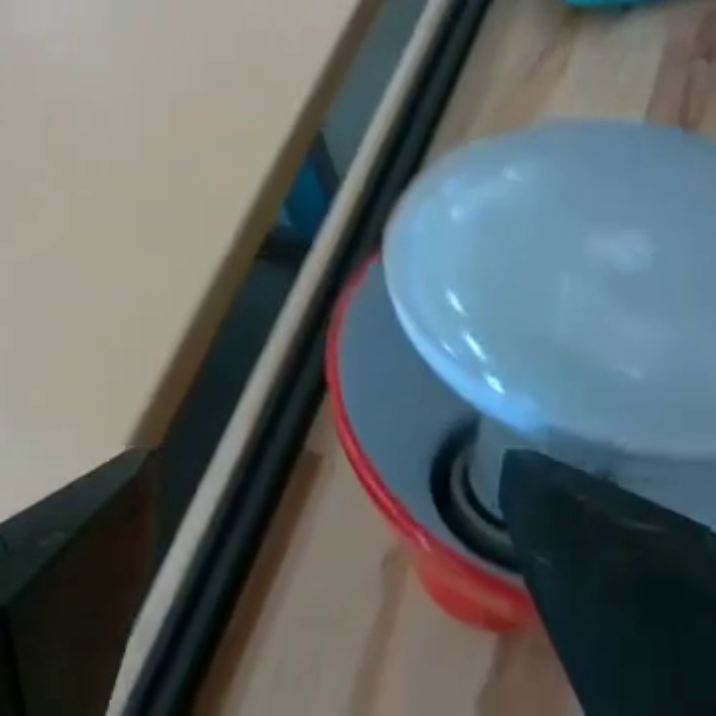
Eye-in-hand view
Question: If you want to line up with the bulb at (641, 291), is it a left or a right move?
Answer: right

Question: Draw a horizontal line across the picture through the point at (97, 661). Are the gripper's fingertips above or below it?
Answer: above

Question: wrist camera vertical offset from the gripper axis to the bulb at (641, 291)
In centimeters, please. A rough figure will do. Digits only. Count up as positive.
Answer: +3

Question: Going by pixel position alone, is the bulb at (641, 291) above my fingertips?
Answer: yes

